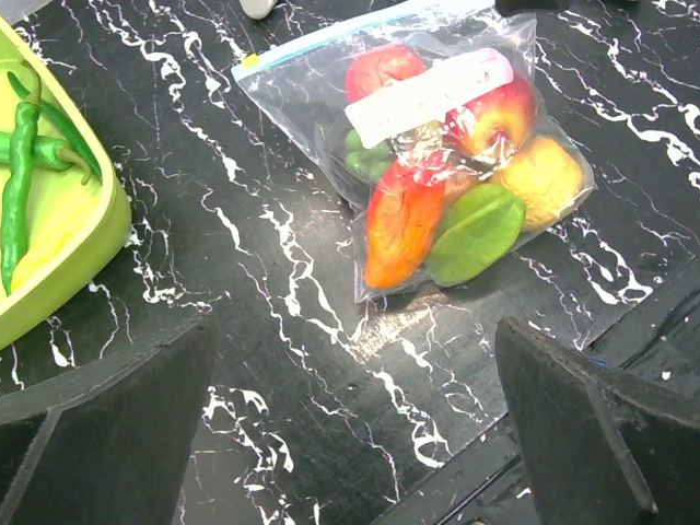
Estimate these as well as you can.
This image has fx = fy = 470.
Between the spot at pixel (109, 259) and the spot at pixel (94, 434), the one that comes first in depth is the spot at pixel (94, 434).
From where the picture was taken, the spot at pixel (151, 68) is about 544mm away.
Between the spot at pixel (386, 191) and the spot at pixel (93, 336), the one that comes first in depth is the spot at pixel (386, 191).
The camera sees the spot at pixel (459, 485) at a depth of 368mm.
